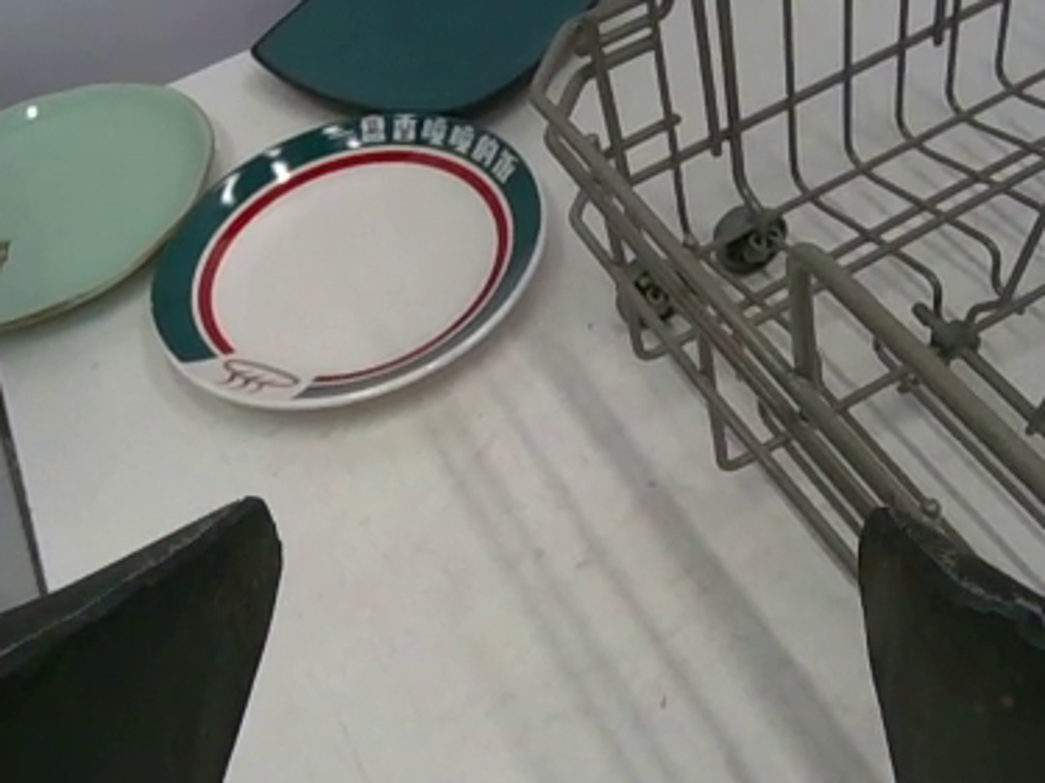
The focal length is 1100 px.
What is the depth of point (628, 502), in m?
0.45
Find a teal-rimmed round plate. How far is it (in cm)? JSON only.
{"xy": [352, 257], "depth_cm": 55.7}
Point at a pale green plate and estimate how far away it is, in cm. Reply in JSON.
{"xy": [48, 199], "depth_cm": 62.4}
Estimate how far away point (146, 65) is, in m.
0.71
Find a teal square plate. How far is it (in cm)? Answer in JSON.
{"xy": [447, 12], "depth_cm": 65.4}
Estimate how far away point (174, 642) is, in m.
0.11
